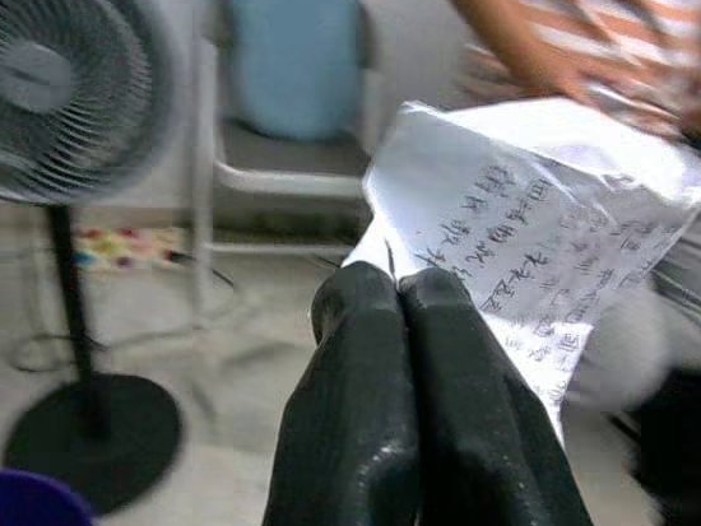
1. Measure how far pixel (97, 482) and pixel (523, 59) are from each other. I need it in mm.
Around 890 mm.
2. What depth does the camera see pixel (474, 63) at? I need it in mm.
Around 780 mm.
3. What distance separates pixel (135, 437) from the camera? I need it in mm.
Around 902 mm.
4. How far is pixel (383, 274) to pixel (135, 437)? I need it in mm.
Around 936 mm.
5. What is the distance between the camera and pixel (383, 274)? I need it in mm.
Around 101 mm.
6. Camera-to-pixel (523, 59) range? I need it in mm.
Around 646 mm.
